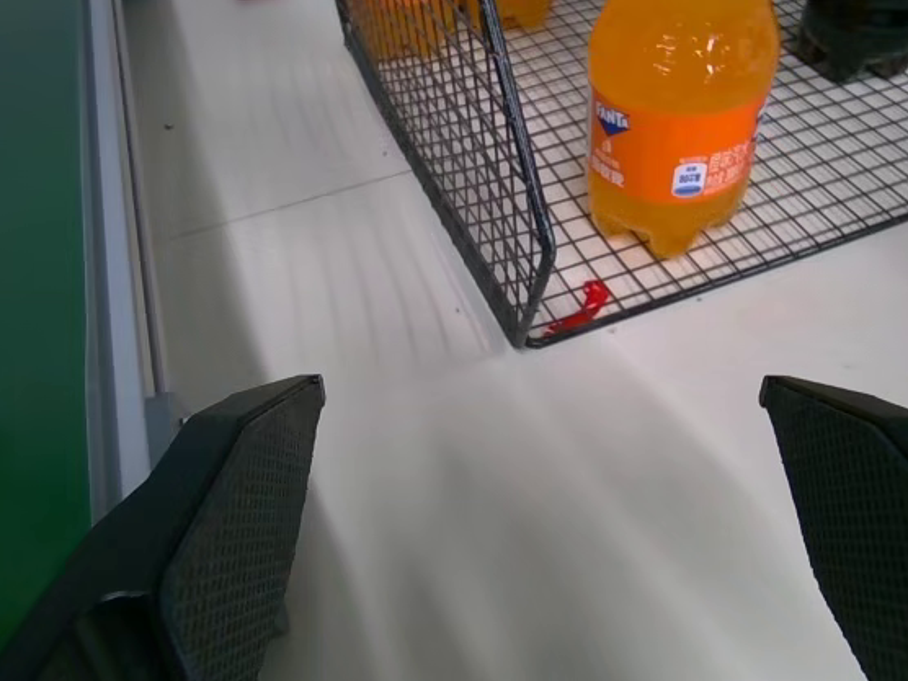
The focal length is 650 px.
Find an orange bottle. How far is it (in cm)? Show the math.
Position in the image: (680, 95)
Edges: (589, 97), (764, 105)
Span in the image = √((764 − 589)² + (105 − 97)²) = 175 px
Physical span ≈ 5.6 cm
Depth = focal length × physical span / span in the image = 650 × 5.6 / 175 = 20.8 cm
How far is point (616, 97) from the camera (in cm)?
21.2
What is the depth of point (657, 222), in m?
0.240
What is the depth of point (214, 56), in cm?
38.6
